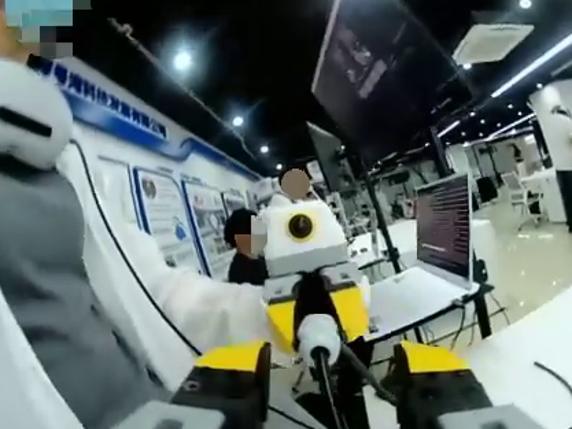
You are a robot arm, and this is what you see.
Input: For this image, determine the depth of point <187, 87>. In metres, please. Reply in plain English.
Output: The depth at point <187, 87> is 2.83 metres.
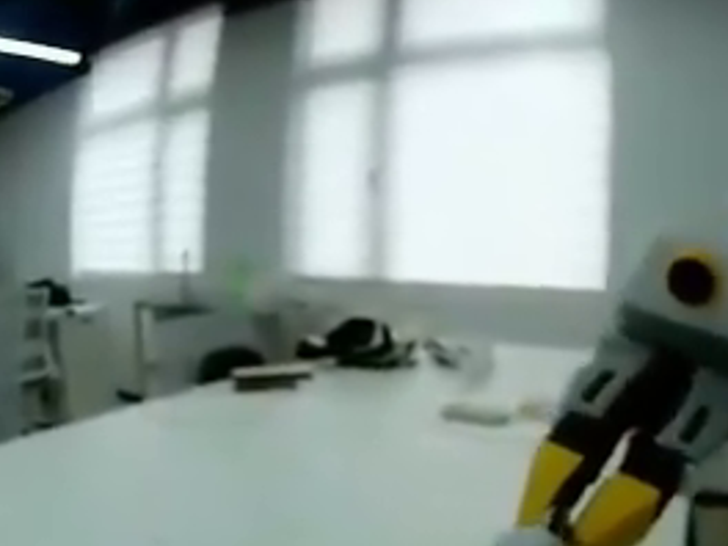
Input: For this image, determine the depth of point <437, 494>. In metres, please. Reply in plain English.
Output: The depth at point <437, 494> is 0.82 metres.
